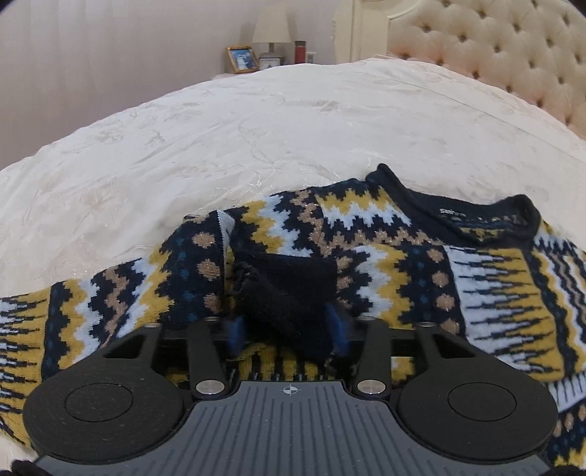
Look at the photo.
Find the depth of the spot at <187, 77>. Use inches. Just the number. 41.1
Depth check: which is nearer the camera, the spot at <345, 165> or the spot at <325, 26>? spot at <345, 165>
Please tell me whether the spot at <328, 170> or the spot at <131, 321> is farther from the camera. spot at <328, 170>
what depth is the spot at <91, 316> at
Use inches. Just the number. 4.8
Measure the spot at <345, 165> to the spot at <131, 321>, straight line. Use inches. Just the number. 8.5
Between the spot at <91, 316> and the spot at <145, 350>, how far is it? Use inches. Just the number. 3.3
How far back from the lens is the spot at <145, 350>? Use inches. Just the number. 2.8
